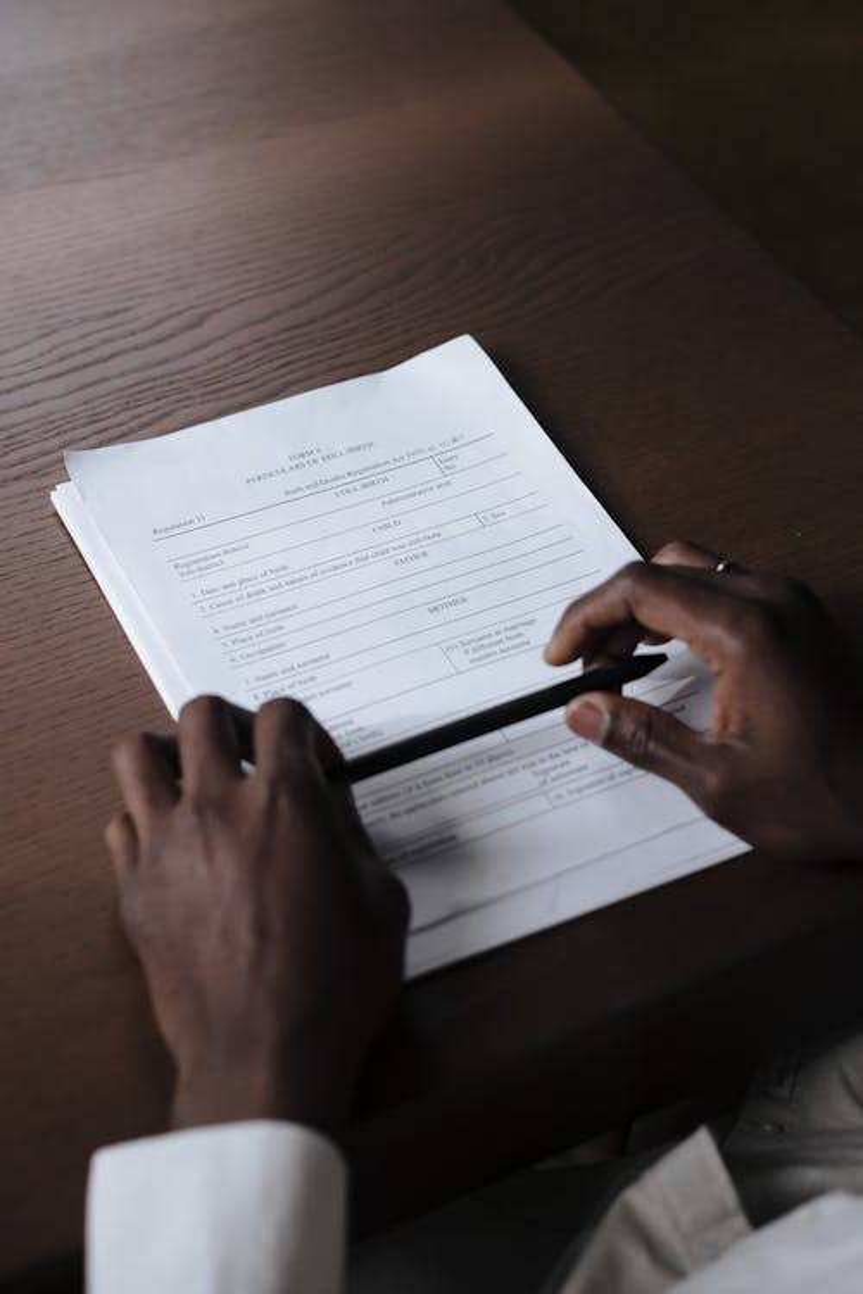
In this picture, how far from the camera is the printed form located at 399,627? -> 107.0 cm
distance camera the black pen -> 100.8 cm
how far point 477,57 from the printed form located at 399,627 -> 46.2 cm
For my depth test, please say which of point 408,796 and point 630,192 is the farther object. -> Point 630,192
